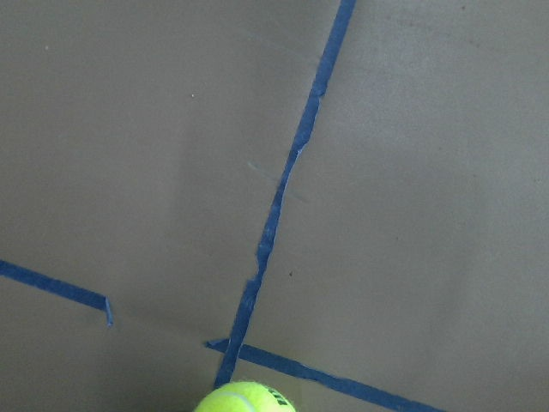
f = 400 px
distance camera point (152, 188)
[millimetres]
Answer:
I'd estimate 273 mm.
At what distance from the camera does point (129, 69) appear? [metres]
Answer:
Approximately 0.279 m.
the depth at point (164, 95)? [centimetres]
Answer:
Point (164, 95) sits about 27.7 cm away.
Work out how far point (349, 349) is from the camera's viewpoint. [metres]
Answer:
Looks like 0.261 m.
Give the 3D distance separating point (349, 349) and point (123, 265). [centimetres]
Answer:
My estimate is 16.2 cm.
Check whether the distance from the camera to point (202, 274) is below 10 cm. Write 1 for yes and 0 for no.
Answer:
0
